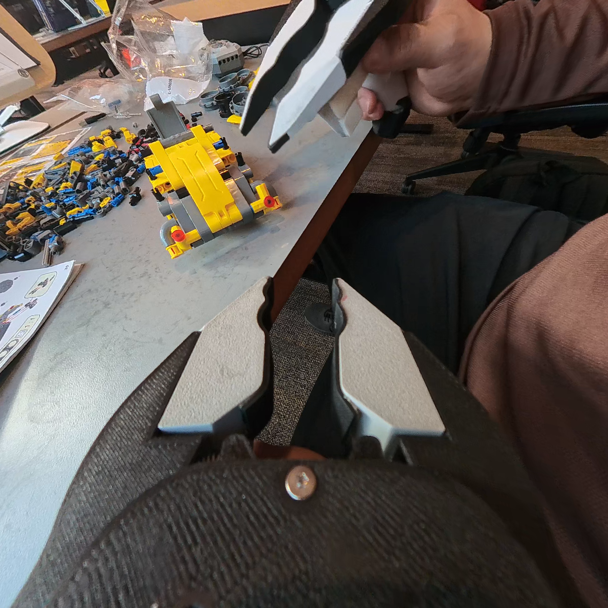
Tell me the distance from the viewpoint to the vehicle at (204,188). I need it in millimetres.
169 millimetres
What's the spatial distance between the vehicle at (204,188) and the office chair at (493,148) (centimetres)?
119 centimetres
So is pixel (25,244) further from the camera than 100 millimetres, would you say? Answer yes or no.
yes
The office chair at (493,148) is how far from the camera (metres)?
0.94 metres
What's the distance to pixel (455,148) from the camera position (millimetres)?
1354 millimetres
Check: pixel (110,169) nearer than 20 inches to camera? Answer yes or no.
yes
